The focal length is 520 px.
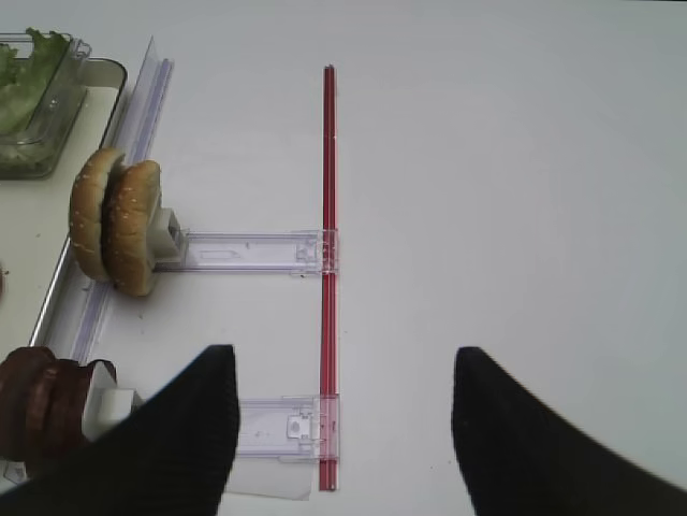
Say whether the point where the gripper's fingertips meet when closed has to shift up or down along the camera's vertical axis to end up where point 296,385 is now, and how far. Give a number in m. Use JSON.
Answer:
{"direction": "down", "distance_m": 0.060}

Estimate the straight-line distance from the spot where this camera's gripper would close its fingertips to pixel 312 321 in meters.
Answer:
0.214

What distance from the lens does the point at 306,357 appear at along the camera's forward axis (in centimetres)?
32.0

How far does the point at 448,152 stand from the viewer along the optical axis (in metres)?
0.425

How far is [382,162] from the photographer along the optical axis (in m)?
0.414

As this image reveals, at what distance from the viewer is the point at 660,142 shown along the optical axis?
0.437 m

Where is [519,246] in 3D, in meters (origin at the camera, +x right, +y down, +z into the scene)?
(0.122, 0.003, 0.372)

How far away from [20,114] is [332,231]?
0.244 metres

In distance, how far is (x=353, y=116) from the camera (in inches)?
17.54

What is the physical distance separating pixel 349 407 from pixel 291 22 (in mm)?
383

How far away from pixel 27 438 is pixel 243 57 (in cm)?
36.0

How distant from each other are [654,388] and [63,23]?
1.875 feet

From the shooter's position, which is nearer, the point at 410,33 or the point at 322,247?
the point at 322,247

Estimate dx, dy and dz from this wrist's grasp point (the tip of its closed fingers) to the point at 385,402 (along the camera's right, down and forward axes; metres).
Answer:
(0.023, 0.068, 0.184)

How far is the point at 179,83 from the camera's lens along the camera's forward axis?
0.463 metres

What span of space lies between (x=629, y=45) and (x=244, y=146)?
386 millimetres

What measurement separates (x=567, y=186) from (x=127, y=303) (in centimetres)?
32.8

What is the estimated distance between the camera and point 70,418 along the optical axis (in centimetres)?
24.3

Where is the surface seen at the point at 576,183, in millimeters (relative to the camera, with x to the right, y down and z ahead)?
(178, -45, 408)

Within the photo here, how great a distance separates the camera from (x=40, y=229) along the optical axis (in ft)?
1.203

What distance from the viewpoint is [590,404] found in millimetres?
308

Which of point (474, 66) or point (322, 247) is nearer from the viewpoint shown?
point (322, 247)

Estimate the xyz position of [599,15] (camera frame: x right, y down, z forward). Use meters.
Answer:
(0.258, -0.230, 0.539)

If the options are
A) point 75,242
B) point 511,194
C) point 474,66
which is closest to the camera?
point 75,242

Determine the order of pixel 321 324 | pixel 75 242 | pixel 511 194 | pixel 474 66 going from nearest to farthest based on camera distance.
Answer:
pixel 75 242, pixel 321 324, pixel 511 194, pixel 474 66

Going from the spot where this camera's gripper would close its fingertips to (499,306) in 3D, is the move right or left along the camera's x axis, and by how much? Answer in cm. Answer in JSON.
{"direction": "right", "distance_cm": 10.1}
